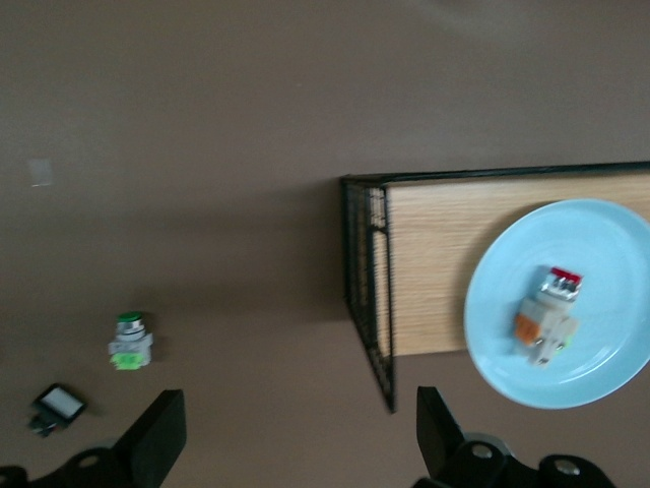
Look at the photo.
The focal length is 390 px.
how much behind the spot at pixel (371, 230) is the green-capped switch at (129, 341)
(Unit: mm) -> ~177 mm.
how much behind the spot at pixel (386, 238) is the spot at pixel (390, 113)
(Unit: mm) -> ~190 mm.
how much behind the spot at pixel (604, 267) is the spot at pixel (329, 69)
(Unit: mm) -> ~111 mm.
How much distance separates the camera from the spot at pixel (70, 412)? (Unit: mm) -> ~479 mm.
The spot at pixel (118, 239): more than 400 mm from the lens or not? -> Yes.
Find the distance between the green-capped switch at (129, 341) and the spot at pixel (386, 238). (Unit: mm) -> ~358 mm.
